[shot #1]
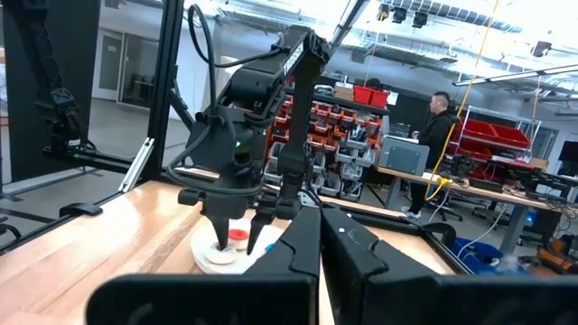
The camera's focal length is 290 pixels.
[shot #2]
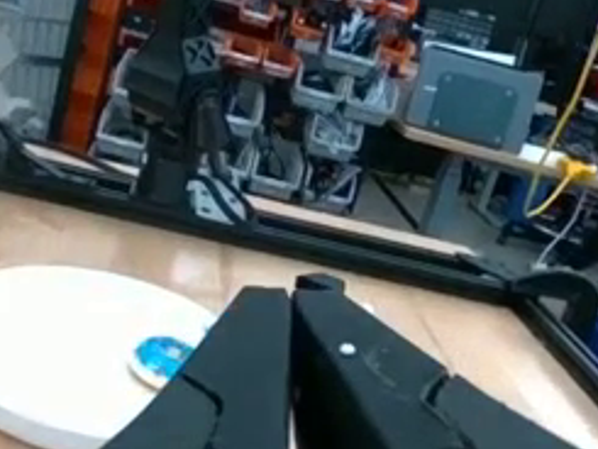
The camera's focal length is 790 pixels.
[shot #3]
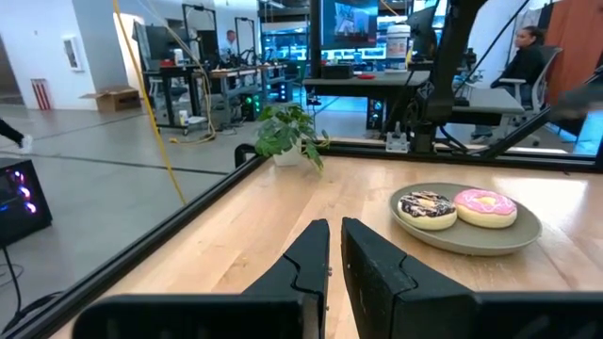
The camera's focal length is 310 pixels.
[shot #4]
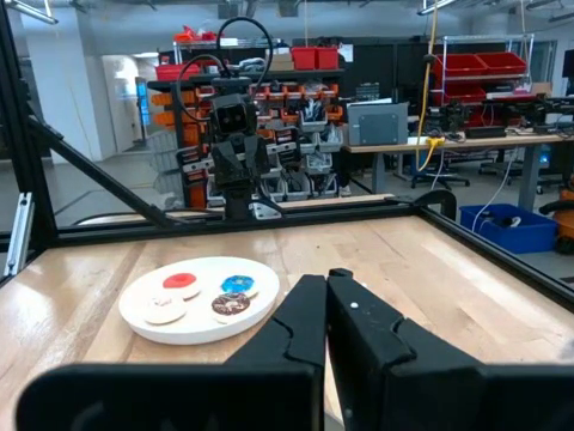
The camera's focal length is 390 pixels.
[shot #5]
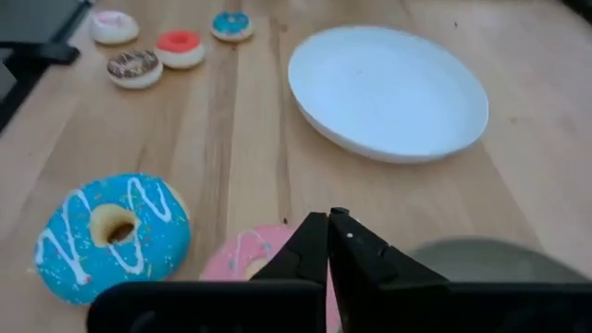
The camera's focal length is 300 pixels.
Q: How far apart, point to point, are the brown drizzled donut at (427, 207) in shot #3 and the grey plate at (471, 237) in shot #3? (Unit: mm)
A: around 65 millimetres
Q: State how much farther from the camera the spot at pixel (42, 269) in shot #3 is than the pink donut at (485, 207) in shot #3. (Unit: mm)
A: around 1084 millimetres
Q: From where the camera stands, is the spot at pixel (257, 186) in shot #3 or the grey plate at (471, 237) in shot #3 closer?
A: the grey plate at (471, 237) in shot #3
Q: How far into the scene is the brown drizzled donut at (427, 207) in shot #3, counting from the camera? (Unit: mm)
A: around 418 millimetres
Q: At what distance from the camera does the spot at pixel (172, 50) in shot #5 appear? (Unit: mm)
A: around 298 millimetres
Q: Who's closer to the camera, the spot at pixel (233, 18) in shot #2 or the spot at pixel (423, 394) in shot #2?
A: the spot at pixel (423, 394) in shot #2
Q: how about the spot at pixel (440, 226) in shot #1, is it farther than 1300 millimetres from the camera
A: nope
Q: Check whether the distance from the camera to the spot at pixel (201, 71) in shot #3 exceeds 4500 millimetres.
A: nope
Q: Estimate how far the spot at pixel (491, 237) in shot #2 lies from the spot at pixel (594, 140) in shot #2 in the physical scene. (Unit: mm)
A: around 617 millimetres
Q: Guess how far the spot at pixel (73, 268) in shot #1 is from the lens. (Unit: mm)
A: around 375 millimetres
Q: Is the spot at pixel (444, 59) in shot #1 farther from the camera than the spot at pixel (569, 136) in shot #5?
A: yep
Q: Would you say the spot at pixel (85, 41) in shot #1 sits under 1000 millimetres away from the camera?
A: nope
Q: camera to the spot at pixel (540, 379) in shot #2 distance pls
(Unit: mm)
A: around 667 millimetres
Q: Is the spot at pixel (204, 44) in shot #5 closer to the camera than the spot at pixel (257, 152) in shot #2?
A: yep
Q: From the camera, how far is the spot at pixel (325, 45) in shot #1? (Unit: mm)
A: around 588 millimetres
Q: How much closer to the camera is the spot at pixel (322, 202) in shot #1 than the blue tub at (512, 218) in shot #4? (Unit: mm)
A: 1781 millimetres
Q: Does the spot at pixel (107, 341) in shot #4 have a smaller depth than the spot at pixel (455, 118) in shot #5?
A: nope
